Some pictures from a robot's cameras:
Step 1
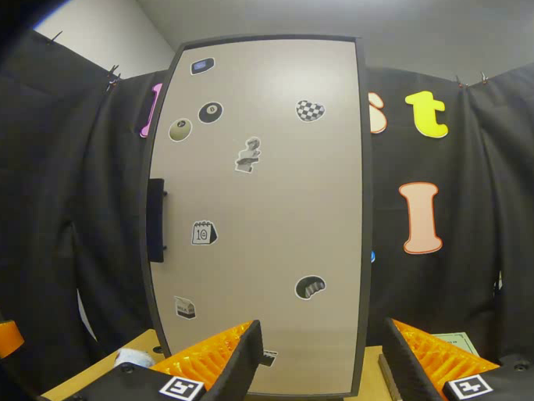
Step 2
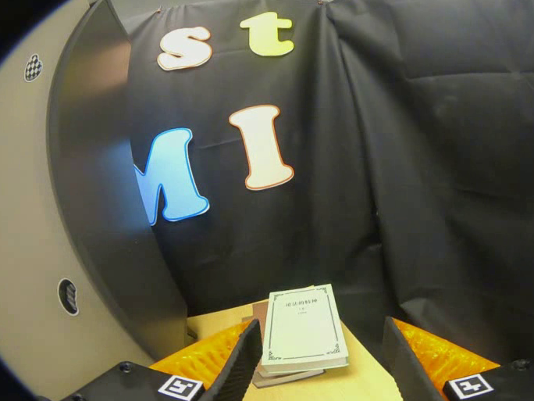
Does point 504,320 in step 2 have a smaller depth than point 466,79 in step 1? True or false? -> true
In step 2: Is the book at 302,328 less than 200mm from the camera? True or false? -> false
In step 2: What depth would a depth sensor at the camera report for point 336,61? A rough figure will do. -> 787mm
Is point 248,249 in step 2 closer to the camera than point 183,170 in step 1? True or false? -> false
